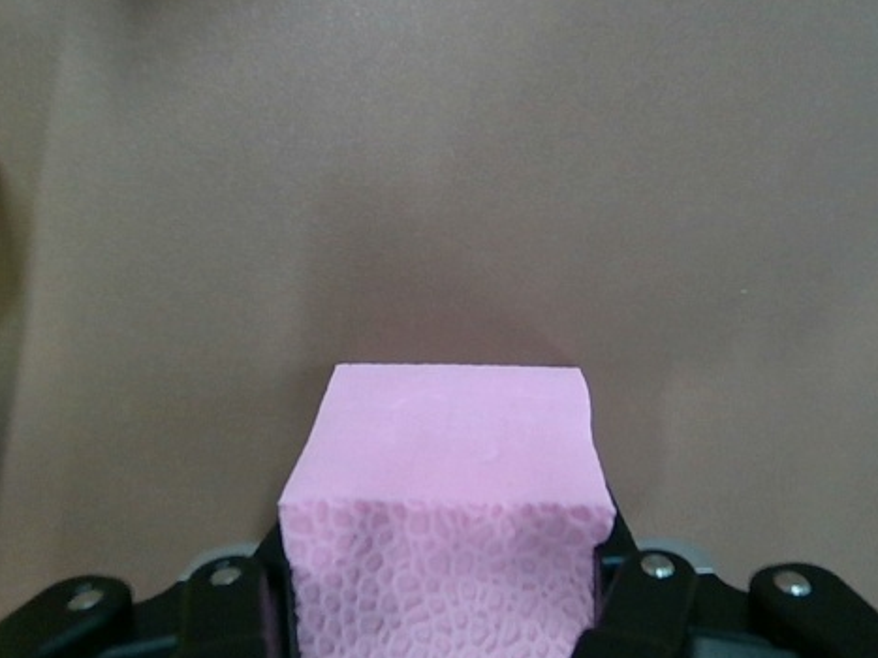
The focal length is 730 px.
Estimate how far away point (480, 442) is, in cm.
13.8
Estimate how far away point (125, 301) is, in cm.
17.1
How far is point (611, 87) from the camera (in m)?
0.168
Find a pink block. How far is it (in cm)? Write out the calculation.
Position in the image: (448, 508)
Edges: (281, 523), (611, 523)
Size in pixels = 611 - 281 = 330 px
Physical size: about 5.4 cm
Depth = focal length * physical size / size in pixels = 730 * 5.4 / 330 = 11.9 cm
